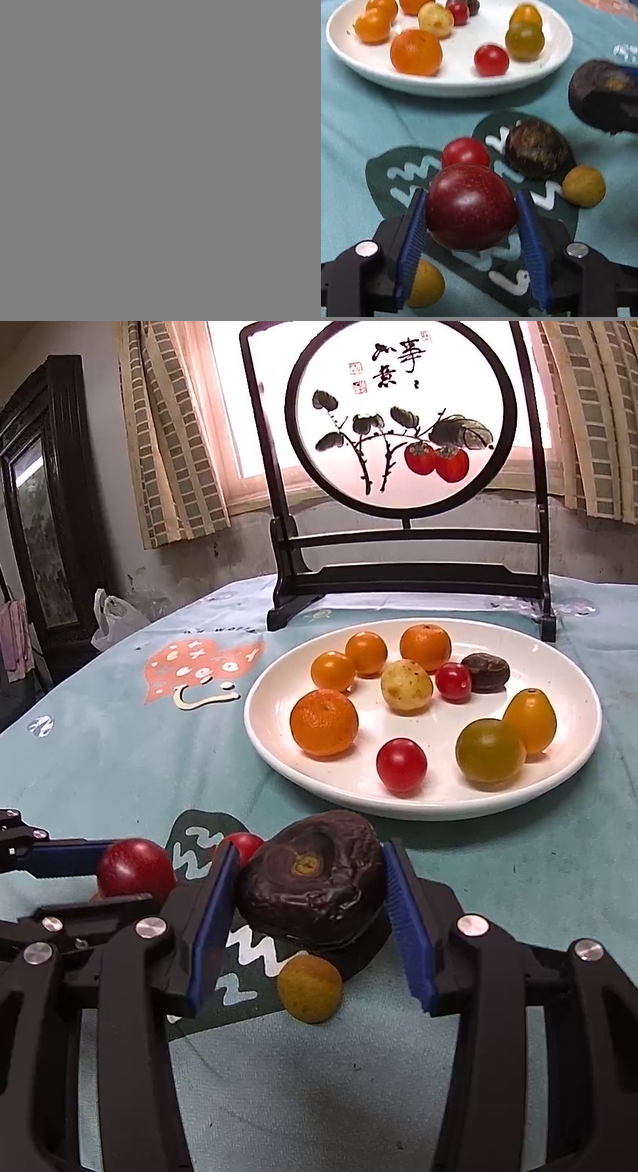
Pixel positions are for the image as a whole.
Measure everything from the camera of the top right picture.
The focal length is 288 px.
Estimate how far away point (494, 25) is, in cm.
33.2
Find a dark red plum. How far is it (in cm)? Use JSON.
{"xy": [471, 214], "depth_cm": 10.4}
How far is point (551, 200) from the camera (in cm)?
17.8
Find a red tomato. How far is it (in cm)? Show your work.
Pixel: (465, 153)
Endpoints: (442, 152), (488, 152)
Size in pixels = 488 − 442 = 46 px
Physical size ≈ 2.8 cm
Distance = focal length × physical size ÷ size in pixels = 288 × 2.8 ÷ 46 = 17.5 cm
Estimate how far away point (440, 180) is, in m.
0.11
